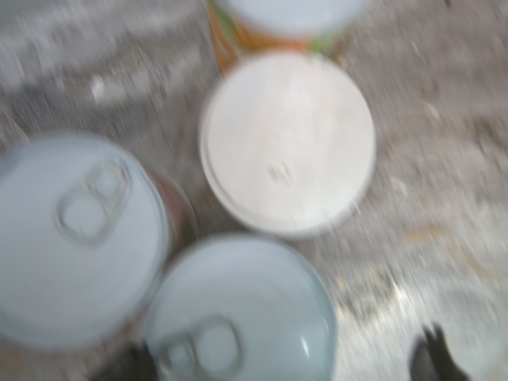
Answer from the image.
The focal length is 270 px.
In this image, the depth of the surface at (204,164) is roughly 10 cm.
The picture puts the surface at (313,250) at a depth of 17 cm.
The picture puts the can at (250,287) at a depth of 11 cm.
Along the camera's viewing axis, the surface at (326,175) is 10 cm out.
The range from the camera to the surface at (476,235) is 17 cm.
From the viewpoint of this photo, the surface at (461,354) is 16 cm away.
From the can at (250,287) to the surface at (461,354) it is 15 cm.
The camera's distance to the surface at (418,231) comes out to 17 cm.
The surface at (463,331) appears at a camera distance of 16 cm.
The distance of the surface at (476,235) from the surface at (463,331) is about 6 cm.
